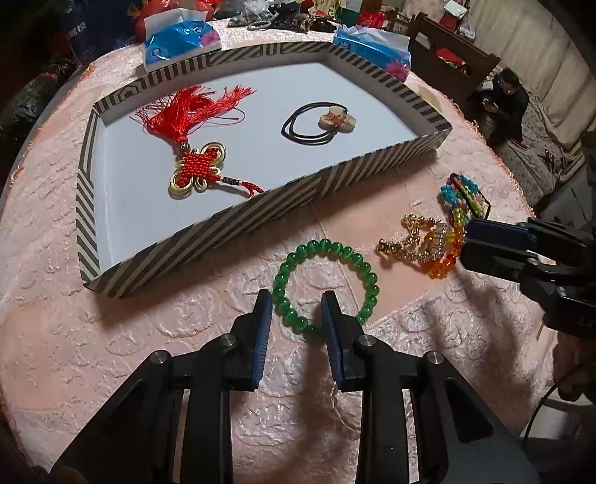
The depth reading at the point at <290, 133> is 0.182 meters.
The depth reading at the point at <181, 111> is 0.180 meters.
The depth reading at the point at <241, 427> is 0.095 meters.
